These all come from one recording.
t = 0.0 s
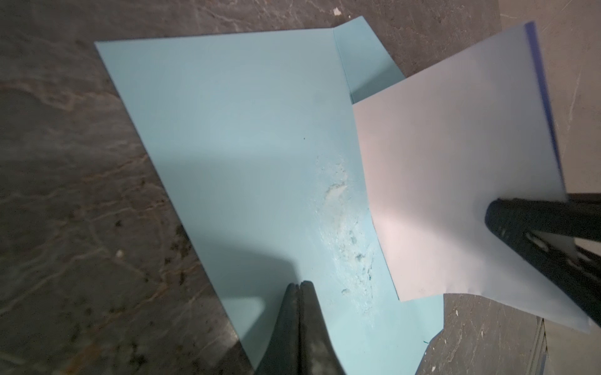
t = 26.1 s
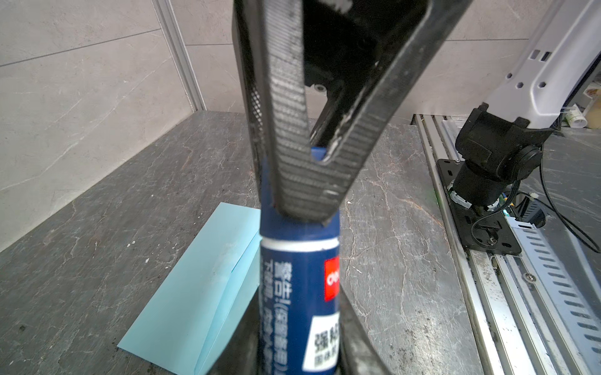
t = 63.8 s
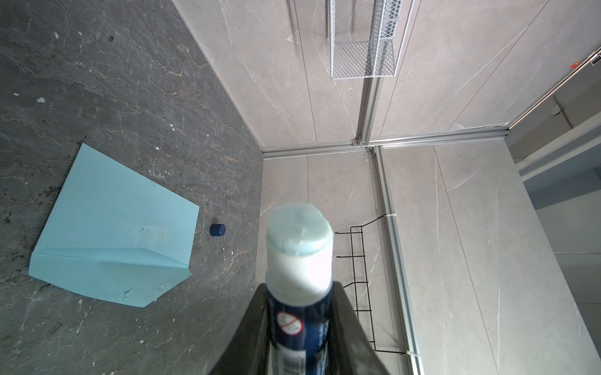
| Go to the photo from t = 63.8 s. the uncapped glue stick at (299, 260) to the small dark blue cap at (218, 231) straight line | 441 millimetres |
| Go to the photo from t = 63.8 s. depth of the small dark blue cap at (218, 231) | 459 millimetres |
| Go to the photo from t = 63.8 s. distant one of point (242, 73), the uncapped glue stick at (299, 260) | point (242, 73) |
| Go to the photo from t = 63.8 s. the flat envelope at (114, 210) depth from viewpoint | 261 millimetres |
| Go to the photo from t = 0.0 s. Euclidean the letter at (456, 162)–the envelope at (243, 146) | 102 millimetres |
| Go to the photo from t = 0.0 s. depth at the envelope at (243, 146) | 88 millimetres |
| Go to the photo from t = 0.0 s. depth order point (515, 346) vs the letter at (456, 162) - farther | point (515, 346) |
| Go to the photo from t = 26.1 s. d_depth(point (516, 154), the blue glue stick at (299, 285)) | 206 millimetres |
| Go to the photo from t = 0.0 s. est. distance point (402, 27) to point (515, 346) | 447 millimetres |
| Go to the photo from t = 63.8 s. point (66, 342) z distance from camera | 210 millimetres |
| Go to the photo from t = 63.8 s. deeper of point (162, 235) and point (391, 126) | point (391, 126) |
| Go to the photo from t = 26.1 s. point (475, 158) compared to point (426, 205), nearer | point (475, 158) |
